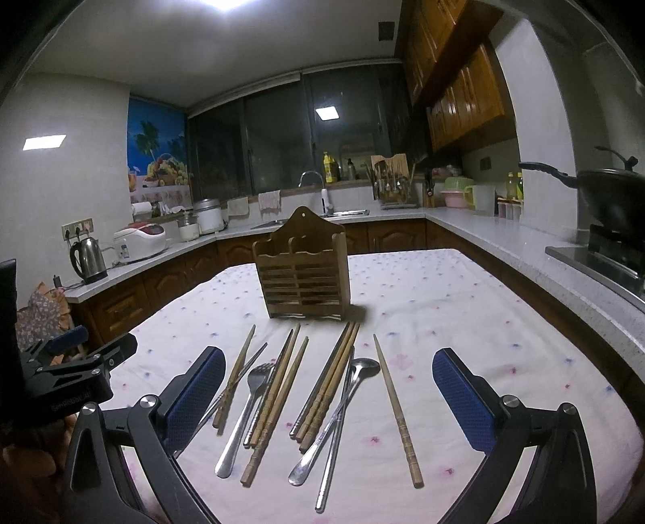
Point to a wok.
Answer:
(605, 193)

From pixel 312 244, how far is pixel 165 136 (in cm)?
241.7

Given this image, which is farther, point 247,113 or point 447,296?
point 247,113

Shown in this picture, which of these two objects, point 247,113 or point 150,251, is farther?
point 247,113

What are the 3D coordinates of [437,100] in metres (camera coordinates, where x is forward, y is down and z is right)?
(1.330, -1.273, 0.792)

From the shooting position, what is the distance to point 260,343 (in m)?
0.355

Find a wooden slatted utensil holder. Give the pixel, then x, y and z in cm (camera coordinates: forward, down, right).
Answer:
(304,274), at (39.4, -0.4, -3.6)

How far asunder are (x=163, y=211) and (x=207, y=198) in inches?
25.36

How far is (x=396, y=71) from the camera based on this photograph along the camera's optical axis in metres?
1.640

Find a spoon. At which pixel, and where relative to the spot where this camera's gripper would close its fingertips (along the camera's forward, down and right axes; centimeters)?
(343, 407), offset (9.2, 9.3, 1.4)

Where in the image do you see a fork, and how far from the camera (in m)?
[246, 407], 0.230 m

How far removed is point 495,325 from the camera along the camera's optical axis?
0.977 ft

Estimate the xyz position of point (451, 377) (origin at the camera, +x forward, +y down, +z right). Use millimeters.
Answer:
(87, 42, 51)

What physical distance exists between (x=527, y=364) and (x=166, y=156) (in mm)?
2709

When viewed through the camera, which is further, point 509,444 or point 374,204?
point 374,204

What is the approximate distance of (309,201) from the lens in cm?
199.4

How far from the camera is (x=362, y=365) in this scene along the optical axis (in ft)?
0.925

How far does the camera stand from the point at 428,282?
19.46 inches

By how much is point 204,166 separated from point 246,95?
0.861 metres

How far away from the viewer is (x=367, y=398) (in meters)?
0.229

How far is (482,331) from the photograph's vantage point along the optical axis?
11.53 inches
